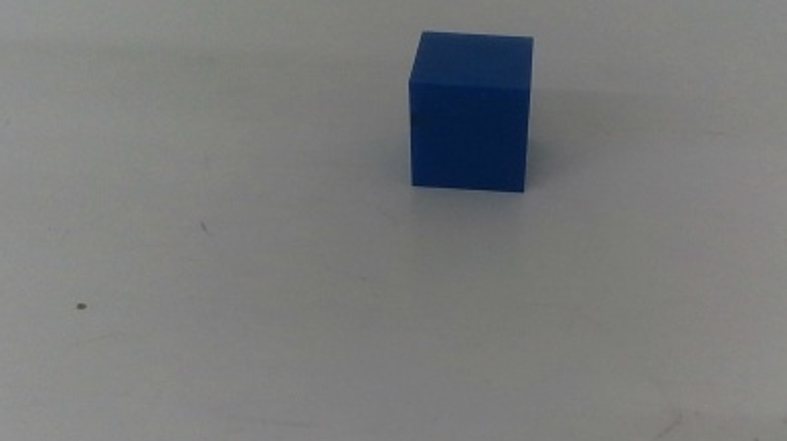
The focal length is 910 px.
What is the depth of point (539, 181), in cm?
43.0
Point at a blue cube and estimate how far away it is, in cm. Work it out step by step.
Pixel: (472, 110)
Edge pixels: (464, 189), (473, 36)
Apparent size = sqrt((473 - 464)**2 + (189 - 36)**2) = 153 px
Physical size ~ 7.1 cm
Distance from the camera = focal length * physical size / apparent size = 910 * 7.1 / 153 = 42.2 cm
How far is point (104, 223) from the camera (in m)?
0.388
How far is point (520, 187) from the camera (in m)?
0.418
